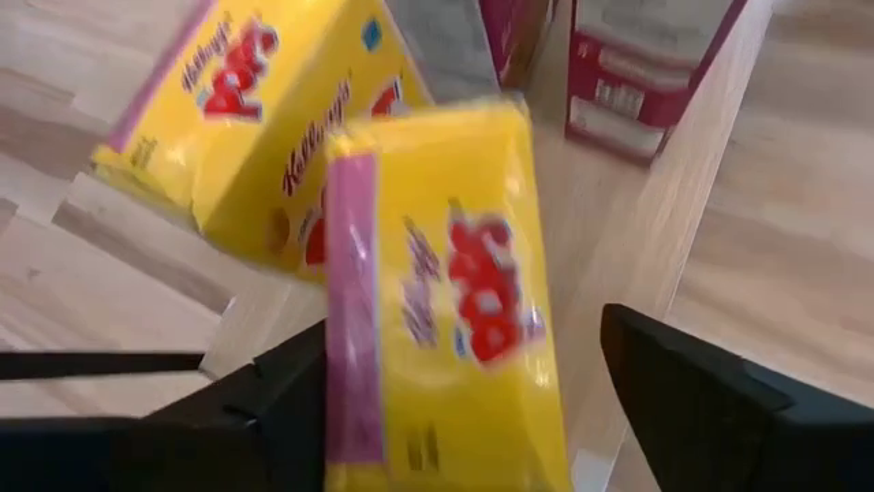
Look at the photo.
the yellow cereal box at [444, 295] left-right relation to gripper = left
